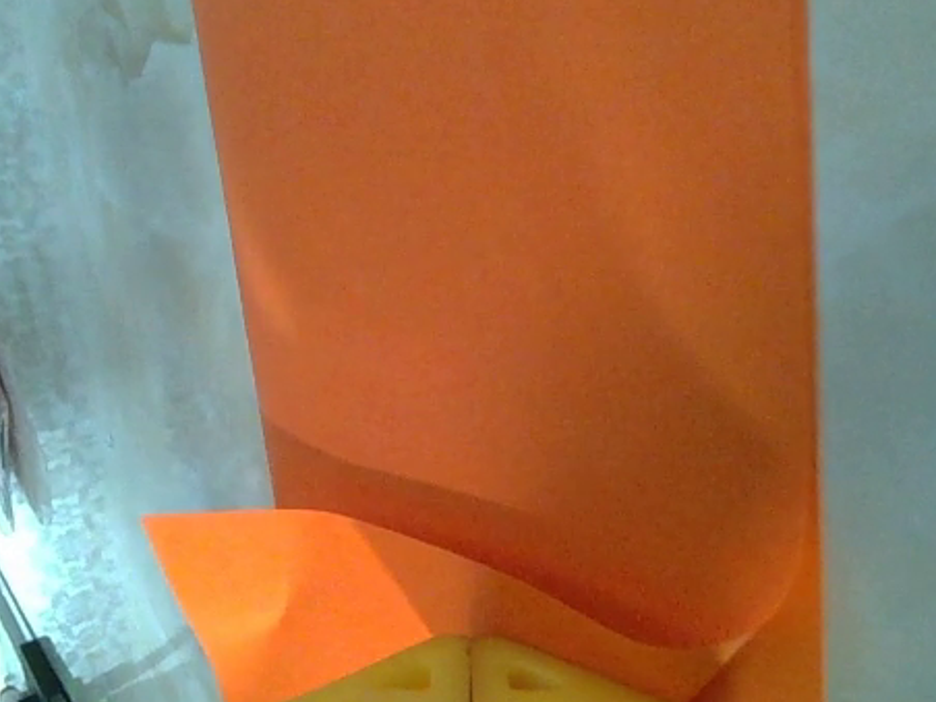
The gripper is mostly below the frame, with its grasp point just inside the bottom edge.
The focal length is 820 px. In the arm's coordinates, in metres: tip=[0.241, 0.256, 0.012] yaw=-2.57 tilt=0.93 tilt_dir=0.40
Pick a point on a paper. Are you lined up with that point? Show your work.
Paper: pixel (506, 179)
Where the gripper would land, going straight down: (501, 664)
Error right in the picture ≈ 0.001 m
Error up in the picture ≈ 0.055 m
Picture right, in the arm's axes = (cos(yaw), sin(yaw)) = (cos(-2.57), sin(-2.57)) = (-0.841, -0.541)
Picture up, in the arm's axes = (-sin(yaw), cos(yaw)) = (0.541, -0.841)
Move = error right × picture right + error up × picture up = 0.001 × (-0.841, -0.541) + 0.055 × (0.541, -0.841) = (0.029, -0.047) m
Target = tip + move = (0.241, 0.256) + (0.029, -0.047) = (0.270, 0.209) m
Distance to move = √(0.029² + (-0.047)²) = 0.055 m
Lined up (within 0.02 m)? 0.055 ≥ 0.02, so no
